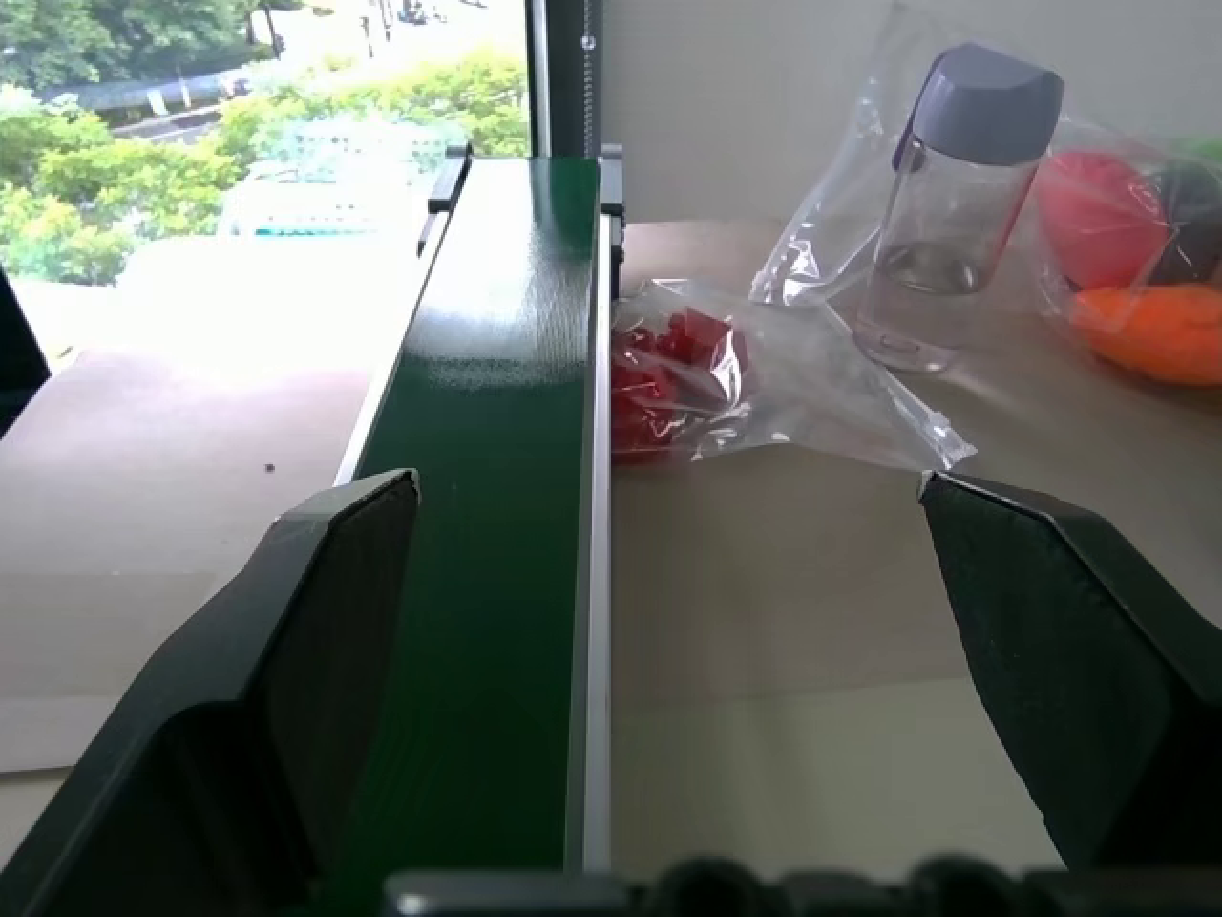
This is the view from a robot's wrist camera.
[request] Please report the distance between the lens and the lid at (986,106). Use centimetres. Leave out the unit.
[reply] 33.4
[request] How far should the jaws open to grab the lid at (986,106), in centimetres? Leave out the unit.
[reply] 6.1
